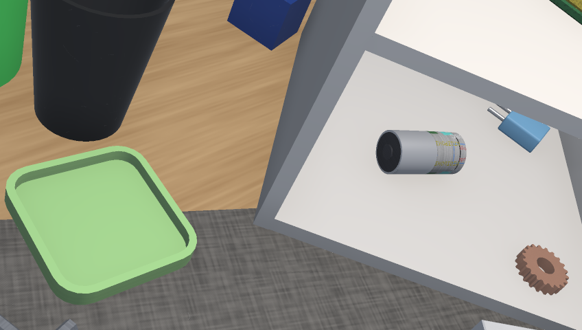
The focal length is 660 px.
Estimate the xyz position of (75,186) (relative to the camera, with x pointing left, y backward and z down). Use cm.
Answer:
(13.0, -39.9, 1.3)

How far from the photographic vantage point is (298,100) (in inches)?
17.19

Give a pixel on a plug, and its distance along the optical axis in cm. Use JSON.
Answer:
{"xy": [521, 128], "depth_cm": 58.6}

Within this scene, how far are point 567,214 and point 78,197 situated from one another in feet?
1.269

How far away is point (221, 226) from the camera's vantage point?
0.423 metres

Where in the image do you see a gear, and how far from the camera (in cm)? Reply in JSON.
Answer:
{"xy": [538, 276], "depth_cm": 46.7}

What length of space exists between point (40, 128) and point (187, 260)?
132 millimetres

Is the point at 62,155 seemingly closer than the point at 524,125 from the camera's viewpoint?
Yes

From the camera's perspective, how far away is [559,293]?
18.78 inches

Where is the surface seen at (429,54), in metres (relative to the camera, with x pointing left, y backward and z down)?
(-0.070, -0.335, -0.055)

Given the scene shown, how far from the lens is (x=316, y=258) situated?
0.433 meters

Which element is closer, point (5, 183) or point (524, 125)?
point (5, 183)

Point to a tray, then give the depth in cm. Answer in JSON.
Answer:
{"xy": [99, 223], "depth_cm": 38.7}

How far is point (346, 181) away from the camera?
18.84 inches

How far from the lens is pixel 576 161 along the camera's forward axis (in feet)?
1.927

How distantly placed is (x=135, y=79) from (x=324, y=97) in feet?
0.409

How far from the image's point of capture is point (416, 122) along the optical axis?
561mm

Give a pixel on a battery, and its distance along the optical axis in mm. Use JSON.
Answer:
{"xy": [420, 152], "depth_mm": 485}

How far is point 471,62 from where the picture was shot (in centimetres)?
34.5

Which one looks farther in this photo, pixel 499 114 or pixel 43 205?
pixel 499 114

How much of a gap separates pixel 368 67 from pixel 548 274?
235 mm
